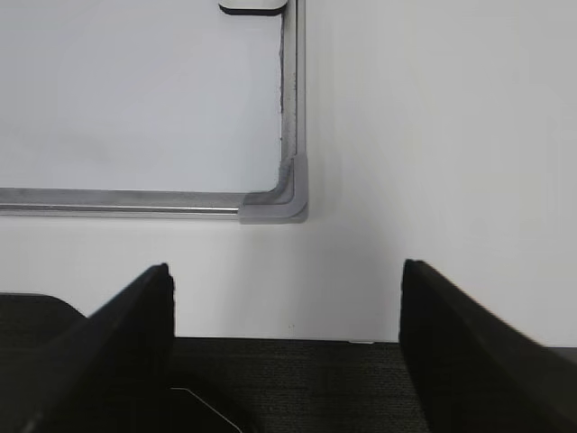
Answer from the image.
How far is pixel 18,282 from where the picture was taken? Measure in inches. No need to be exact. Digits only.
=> 12
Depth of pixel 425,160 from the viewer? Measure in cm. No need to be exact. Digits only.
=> 33
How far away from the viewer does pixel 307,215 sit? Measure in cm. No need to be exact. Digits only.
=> 31
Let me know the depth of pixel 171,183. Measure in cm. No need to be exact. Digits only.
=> 31
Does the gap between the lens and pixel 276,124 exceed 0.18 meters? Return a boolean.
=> True
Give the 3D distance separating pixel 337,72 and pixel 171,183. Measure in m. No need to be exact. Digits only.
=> 0.15
